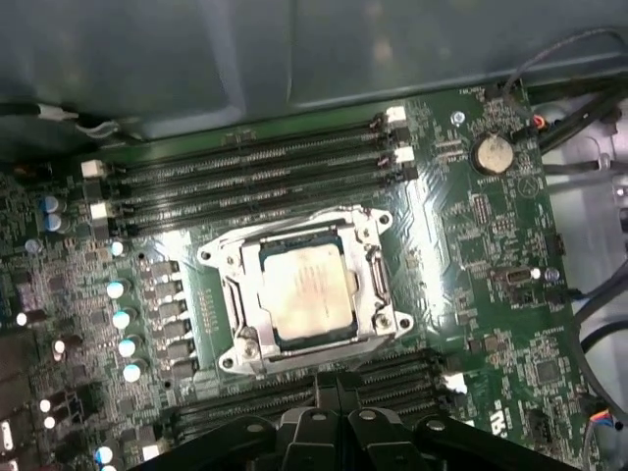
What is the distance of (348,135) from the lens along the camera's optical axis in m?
0.203

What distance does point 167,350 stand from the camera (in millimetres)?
195

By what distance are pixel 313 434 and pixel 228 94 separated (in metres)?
0.141

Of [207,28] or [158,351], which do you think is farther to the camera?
[158,351]

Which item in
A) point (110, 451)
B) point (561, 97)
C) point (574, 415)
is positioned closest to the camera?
point (110, 451)

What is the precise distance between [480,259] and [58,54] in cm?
20.6

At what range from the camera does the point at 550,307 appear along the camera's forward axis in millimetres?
214

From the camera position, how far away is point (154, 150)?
0.646 feet

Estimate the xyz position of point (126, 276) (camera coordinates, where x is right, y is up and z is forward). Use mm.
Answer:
(-93, -18, 195)

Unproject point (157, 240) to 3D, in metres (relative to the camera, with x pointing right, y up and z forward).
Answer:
(-0.078, -0.001, 0.196)

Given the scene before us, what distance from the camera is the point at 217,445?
3.83 inches

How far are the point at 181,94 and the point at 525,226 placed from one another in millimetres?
189

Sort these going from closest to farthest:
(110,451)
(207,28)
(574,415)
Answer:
(207,28), (110,451), (574,415)

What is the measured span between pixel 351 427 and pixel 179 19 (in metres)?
0.129

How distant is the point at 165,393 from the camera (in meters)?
0.195

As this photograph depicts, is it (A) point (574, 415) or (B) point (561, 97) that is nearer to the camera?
(A) point (574, 415)

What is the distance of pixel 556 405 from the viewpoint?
21.3 cm

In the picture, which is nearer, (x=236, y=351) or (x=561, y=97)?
(x=236, y=351)

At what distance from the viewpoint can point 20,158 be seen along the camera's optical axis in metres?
0.184

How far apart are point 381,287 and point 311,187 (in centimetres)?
6.3

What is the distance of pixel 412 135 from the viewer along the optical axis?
8.25 inches

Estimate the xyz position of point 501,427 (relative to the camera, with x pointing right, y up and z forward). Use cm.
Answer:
(10.4, -10.2, 21.0)

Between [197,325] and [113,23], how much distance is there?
136mm
